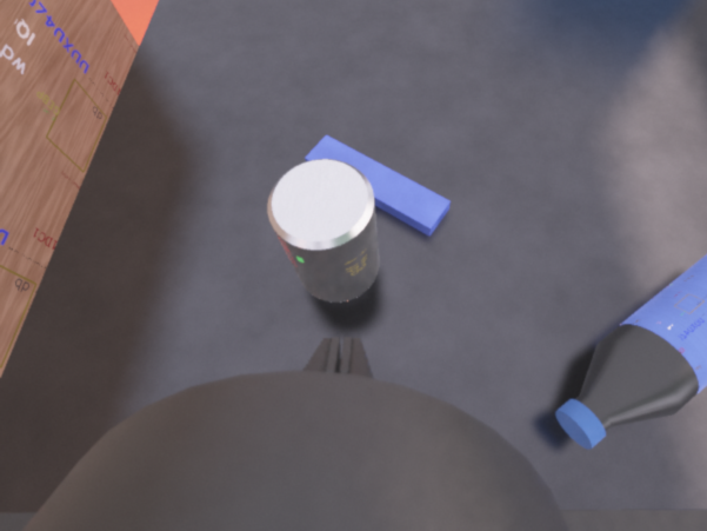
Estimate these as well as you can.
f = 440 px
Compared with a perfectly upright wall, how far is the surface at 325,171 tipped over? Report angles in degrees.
90 deg
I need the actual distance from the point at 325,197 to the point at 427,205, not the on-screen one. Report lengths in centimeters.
13 cm
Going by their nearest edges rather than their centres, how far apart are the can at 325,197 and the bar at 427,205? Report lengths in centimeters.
3 cm
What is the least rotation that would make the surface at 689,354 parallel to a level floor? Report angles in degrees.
12 deg
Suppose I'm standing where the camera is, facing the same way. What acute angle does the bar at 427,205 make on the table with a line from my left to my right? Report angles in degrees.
36 deg
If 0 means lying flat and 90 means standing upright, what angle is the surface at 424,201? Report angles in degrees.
0 deg
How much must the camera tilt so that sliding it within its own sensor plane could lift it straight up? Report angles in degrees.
65 deg
